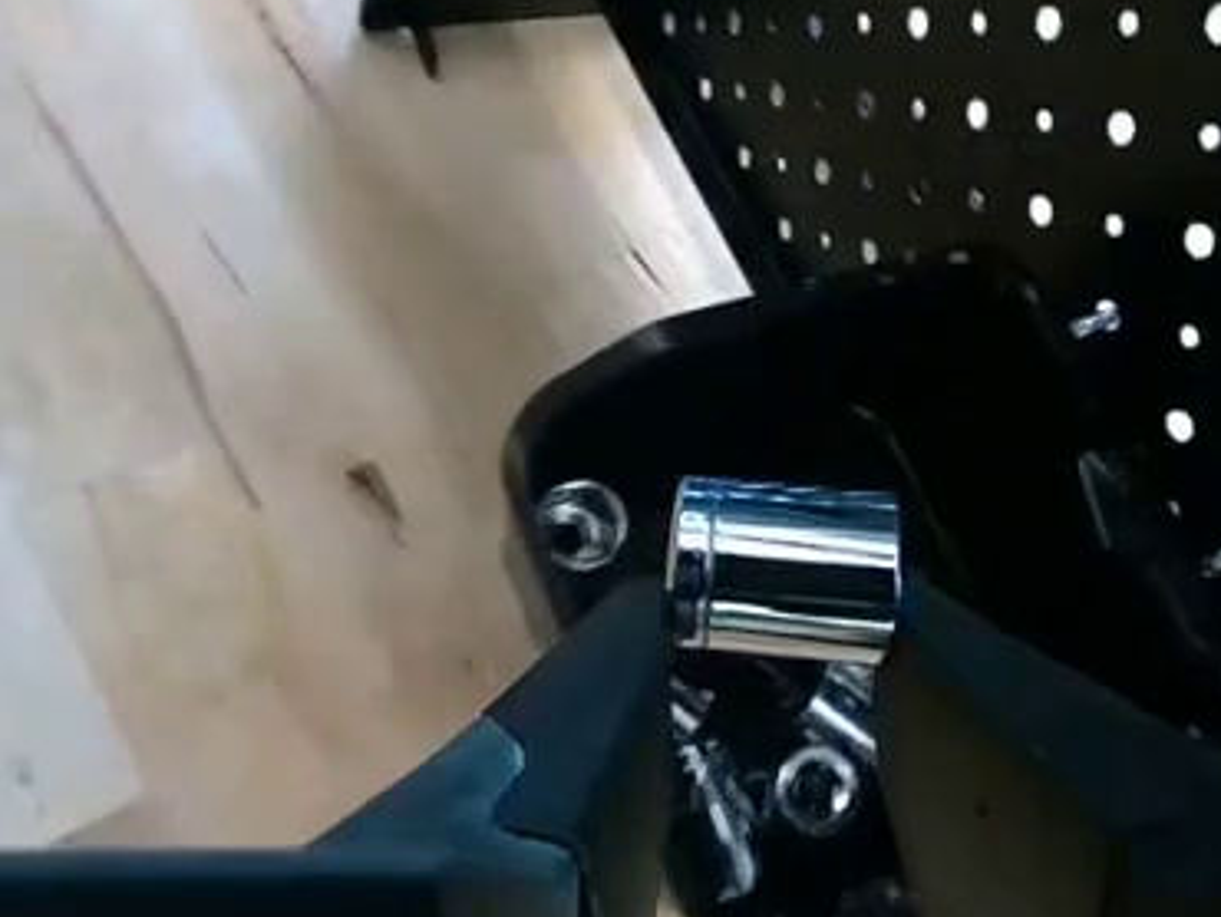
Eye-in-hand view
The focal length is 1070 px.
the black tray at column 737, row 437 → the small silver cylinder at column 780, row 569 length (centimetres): 10.6
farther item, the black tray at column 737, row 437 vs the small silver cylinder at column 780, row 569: black tray
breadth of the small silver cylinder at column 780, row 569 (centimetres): 2.2
